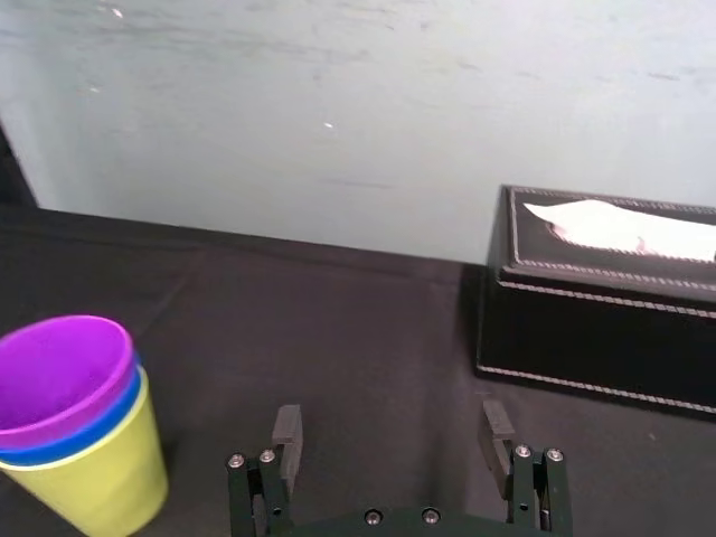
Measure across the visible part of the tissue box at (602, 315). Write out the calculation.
Actual span ~ 13.8 cm
Endpoints: (594, 390), (616, 198)
Span in pixels = sqrt((616 - 594)**2 + (390 - 198)**2) = 193 px
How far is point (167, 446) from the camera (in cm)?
26.7
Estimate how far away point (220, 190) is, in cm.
76.9
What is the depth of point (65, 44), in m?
0.687
